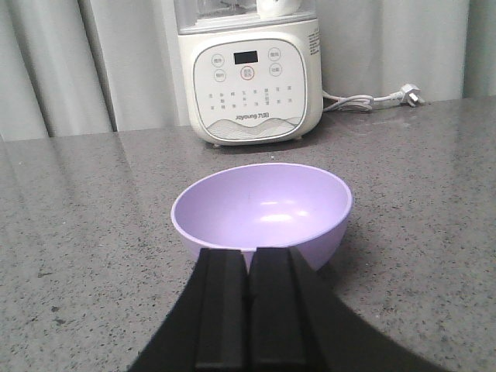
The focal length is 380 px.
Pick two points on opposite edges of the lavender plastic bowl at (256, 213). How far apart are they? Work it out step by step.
Real size ~ 12.6 cm
Opposite edges: (171, 211), (347, 217)
Apparent size = sqrt((347 - 171)**2 + (217 - 211)**2) = 176 px
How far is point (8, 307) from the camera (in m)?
0.300
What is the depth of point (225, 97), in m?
0.508
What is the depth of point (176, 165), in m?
0.536
